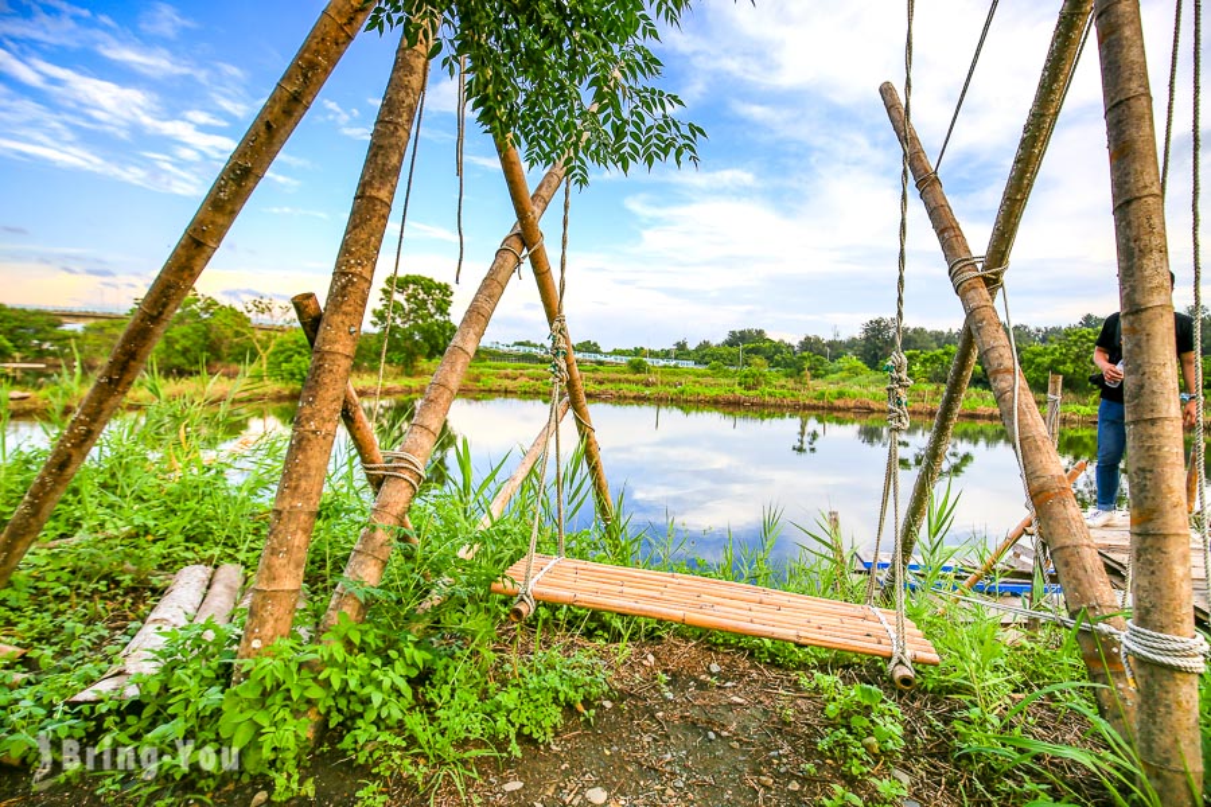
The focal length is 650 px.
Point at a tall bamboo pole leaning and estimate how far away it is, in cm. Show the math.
Position in the image: (1035, 444)
Endpoints: (890, 84), (1126, 735)
Apparent size = √((1126 − 890)² + (735 − 84)²) = 692 px
Actual size ≈ 182.3 cm
Depth = focal length × actual size / apparent size = 650 × 182.3 / 692 = 171.2 cm
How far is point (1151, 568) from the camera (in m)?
1.397
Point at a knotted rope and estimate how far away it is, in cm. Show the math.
Position in the image: (552, 427)
Endpoints: (530, 609), (563, 316)
Apparent size = √((563 − 530)² + (609 − 316)²) = 295 px
Actual size ≈ 102.8 cm
Depth = focal length × actual size / apparent size = 650 × 102.8 / 295 = 226.5 cm
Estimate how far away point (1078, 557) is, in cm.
165.2
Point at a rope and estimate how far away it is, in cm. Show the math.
Position in the image: (400, 245)
Endpoints: (373, 425), (427, 62)
Apparent size = √((427 − 373)² + (425 − 62)²) = 367 px
Actual size ≈ 119.8 cm
Depth = focal length × actual size / apparent size = 650 × 119.8 / 367 = 212.2 cm
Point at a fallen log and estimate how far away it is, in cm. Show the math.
Position in the image: (151, 636)
Endpoints: (92, 702), (209, 566)
Apparent size = √((209 − 92)² + (702 − 566)²) = 179 px
Actual size ≈ 52.4 cm
Depth = focal length × actual size / apparent size = 650 × 52.4 / 179 = 190.3 cm
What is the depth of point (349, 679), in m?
1.523
